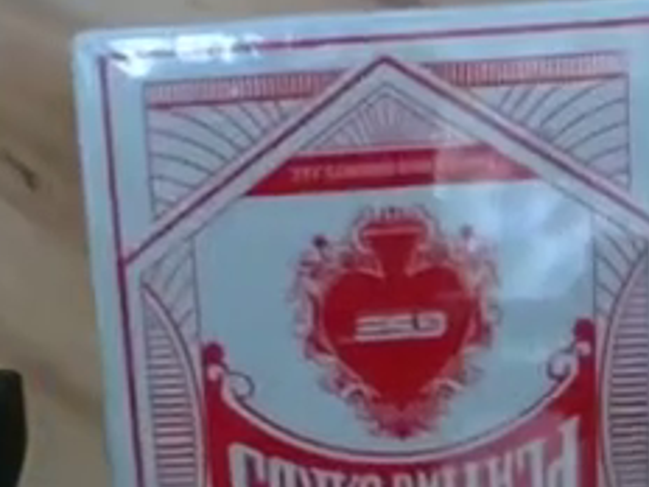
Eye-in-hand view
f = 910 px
As seen in the photo, which lies farther from the camera: the spot at (x=379, y=54) or the spot at (x=29, y=219)? Return JSON.
Answer:
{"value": "spot at (x=29, y=219)"}
The spot at (x=76, y=163): how much farther than the spot at (x=345, y=93)? Measure in mm. Return JSON.
Answer:
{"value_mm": 21}
how far between the spot at (x=230, y=239) and the spot at (x=29, y=219)
Measure in mm. Return JSON.
Answer:
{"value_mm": 35}
Estimate depth: the spot at (x=46, y=396). Measure in mm. Return JSON.
Answer:
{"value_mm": 121}
